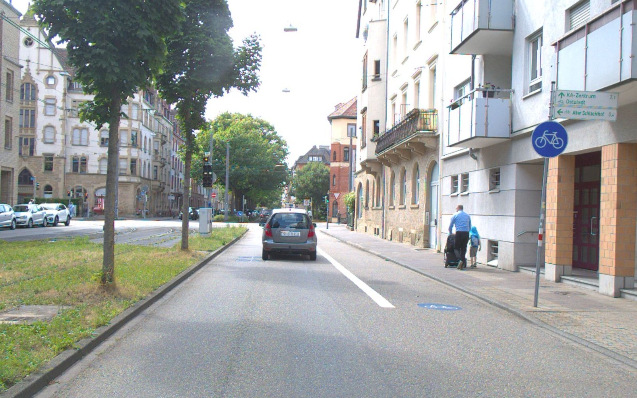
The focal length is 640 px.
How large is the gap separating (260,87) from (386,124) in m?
19.2

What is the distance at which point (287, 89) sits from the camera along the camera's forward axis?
43.0 meters

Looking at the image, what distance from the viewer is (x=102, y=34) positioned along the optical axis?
9332mm

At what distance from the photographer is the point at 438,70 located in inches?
1037

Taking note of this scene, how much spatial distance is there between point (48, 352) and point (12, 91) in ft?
151

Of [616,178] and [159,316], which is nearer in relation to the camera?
[159,316]

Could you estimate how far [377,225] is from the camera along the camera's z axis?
134 feet

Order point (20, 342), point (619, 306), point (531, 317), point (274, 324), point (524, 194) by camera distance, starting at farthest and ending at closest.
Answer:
point (524, 194) > point (619, 306) > point (531, 317) > point (274, 324) > point (20, 342)

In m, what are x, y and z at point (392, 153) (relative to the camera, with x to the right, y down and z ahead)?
(3.90, -2.30, 34.22)

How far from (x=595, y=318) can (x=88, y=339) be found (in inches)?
292

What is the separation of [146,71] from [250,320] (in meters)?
5.06

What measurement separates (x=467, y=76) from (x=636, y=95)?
36.4 ft

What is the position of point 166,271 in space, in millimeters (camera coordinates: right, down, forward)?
(-3400, 1536, 14233)

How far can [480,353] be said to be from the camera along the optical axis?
23.5 feet

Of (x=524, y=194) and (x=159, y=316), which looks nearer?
(x=159, y=316)

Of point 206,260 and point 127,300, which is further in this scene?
point 206,260

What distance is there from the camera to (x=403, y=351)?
6.96 metres

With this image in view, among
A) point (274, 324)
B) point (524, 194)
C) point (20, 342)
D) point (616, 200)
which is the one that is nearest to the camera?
point (20, 342)

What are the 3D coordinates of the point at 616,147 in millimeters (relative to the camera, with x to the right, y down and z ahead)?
(5737, -954, 12562)

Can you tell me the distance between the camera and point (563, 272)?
14938 mm

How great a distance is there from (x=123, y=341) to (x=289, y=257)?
14229 mm

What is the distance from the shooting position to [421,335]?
796 cm

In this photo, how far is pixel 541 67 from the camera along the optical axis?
16.6 meters
